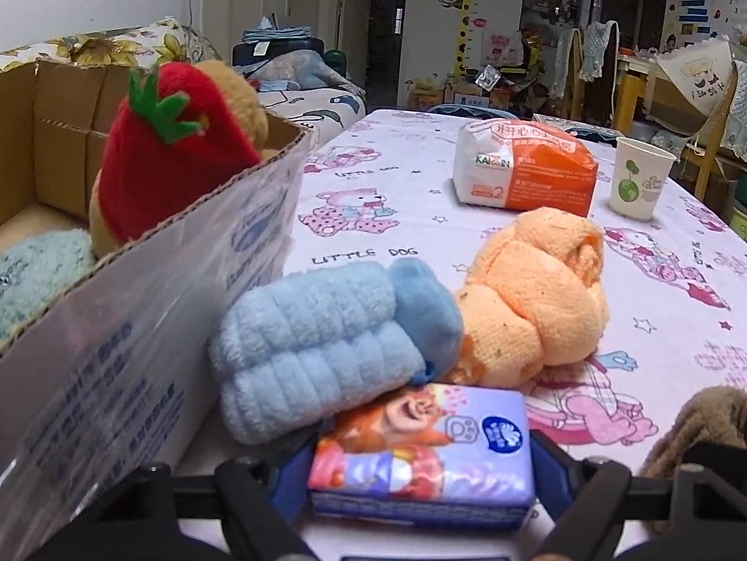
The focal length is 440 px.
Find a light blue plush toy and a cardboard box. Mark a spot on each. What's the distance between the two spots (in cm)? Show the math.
Light blue plush toy: pixel (306, 347), depth ~ 12.3 cm
Cardboard box: pixel (105, 384), depth ~ 7.1 cm
Offset across the image ~ 3.2 cm
Depth offset = 12.3 - 7.1 = 5.2 cm
Total distance = sqrt(offset across the image**2 + depth offset**2) = sqrt(3.2**2 + 5.2**2) = 6.1 cm
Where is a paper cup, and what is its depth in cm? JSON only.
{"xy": [642, 165], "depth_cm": 36.4}
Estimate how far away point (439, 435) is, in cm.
12.9
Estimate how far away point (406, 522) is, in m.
0.124
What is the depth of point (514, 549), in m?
0.125
